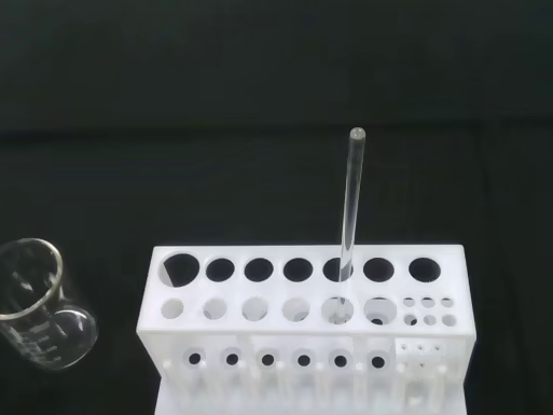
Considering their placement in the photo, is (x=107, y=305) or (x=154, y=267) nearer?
(x=154, y=267)

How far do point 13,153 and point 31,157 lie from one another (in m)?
0.024

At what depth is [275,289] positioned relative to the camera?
0.464 meters

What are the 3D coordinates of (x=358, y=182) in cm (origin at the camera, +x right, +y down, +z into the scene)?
(4.5, -1.4, 36.2)

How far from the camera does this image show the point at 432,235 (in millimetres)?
583

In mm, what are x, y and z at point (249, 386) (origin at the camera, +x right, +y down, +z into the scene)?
(-19, 129, 477)

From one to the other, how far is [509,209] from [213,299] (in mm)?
288

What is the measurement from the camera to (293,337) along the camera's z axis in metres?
0.477

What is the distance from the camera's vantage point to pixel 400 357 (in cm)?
48.8

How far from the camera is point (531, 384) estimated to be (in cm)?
49.6

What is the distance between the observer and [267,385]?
1.661 feet

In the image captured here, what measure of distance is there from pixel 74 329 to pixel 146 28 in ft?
1.402

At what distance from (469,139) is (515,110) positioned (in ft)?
0.201

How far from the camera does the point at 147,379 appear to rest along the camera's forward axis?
52.7 cm

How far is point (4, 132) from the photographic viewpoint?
2.356ft

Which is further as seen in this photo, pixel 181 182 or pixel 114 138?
pixel 114 138

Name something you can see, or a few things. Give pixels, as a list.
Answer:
- glass rod (349,212)

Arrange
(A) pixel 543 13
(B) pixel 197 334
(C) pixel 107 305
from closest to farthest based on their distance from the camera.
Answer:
(B) pixel 197 334 → (C) pixel 107 305 → (A) pixel 543 13
